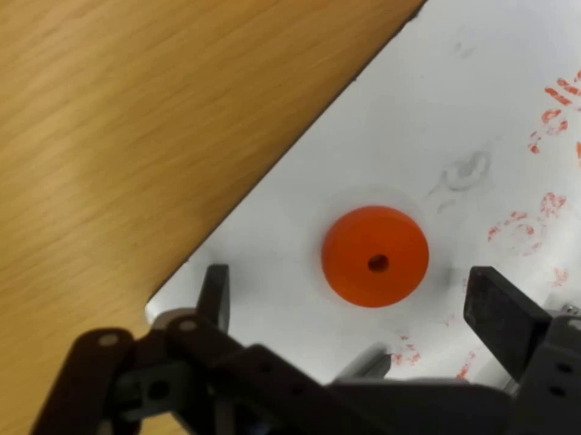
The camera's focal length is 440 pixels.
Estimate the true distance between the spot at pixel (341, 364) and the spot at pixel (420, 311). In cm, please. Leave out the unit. 4
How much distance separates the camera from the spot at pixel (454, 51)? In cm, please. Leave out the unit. 15
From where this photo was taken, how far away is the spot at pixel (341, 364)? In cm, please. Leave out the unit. 18
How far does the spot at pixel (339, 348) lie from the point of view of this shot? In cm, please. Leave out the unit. 17
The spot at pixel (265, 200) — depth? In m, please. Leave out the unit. 0.15
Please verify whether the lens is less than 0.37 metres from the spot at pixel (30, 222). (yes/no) Yes
